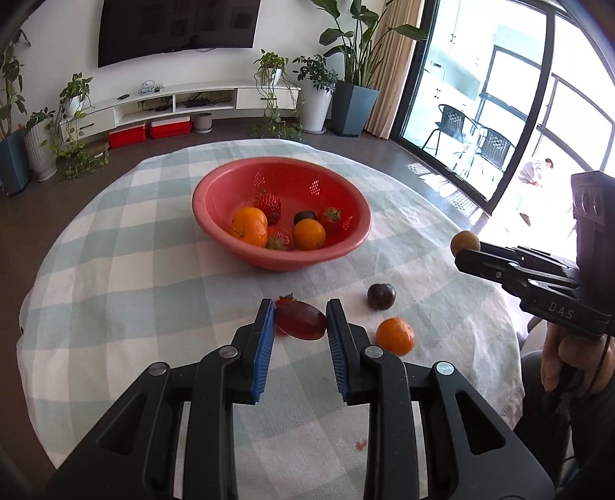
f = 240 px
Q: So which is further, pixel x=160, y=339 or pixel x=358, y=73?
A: pixel x=358, y=73
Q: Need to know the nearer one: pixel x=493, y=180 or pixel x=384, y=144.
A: pixel x=493, y=180
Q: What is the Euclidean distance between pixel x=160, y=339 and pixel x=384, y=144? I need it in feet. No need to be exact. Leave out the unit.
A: 9
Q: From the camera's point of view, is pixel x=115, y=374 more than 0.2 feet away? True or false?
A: true
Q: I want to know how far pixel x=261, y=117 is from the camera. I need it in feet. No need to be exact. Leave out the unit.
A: 7
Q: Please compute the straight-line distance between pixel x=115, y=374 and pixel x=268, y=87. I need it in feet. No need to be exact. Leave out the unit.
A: 6
